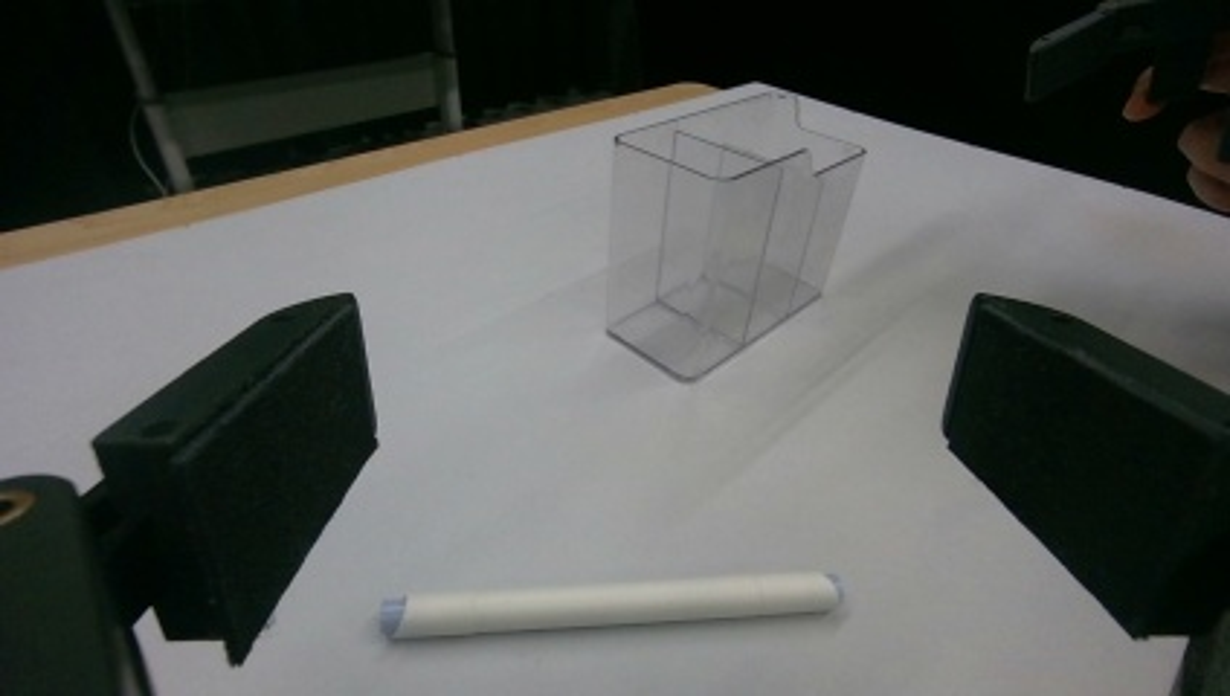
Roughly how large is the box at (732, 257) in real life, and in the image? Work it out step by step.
True span ≈ 13.5 cm
Edges: (728, 357), (740, 99)
Span in the image = √((740 − 728)² + (357 − 99)²) = 258 px
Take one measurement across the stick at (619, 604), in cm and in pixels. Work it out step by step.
True span ≈ 14.7 cm
Edges: (380, 619), (838, 591)
Span in the image = √((838 − 380)² + (619 − 591)²) = 459 px
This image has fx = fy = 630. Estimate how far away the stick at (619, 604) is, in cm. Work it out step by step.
Distance = focal length × true span / span in the image = 630 × 14.7 / 459 = 20.2 cm
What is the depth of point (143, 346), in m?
0.307
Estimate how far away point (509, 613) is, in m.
0.198
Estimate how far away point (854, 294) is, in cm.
37.7
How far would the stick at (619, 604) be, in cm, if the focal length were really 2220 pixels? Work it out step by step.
Distance = focal length × true span / span in the image = 2220 × 14.7 / 459 = 71.1 cm
